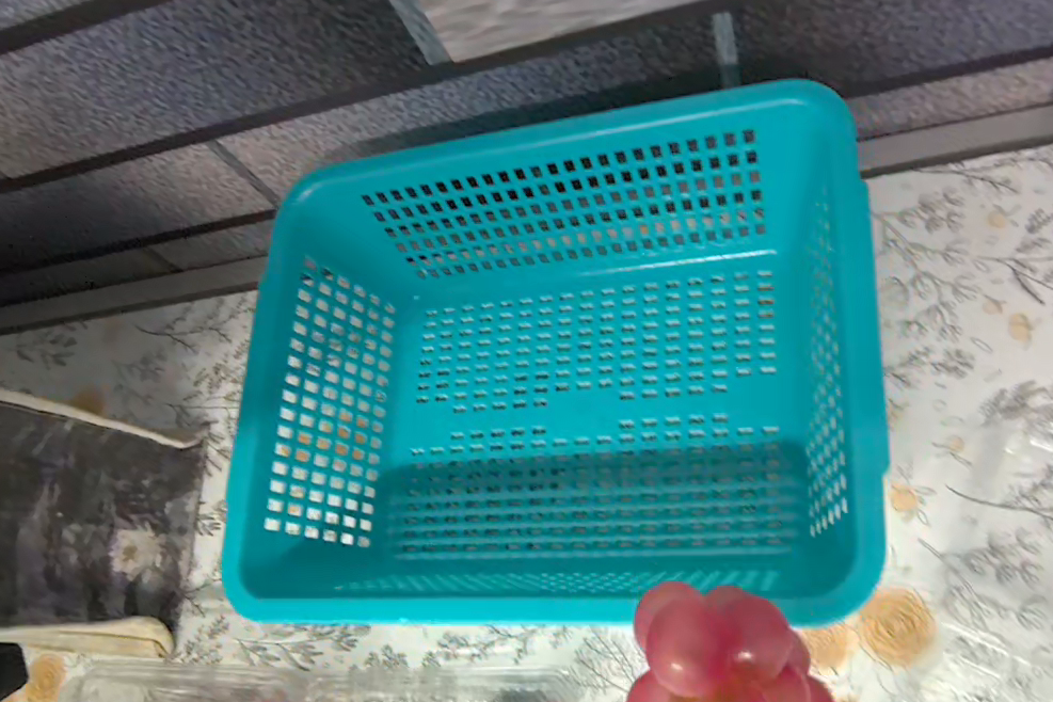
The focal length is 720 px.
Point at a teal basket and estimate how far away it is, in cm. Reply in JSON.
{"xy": [567, 380], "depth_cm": 48.7}
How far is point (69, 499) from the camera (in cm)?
47.9
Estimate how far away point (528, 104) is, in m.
0.471
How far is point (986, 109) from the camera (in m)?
0.481
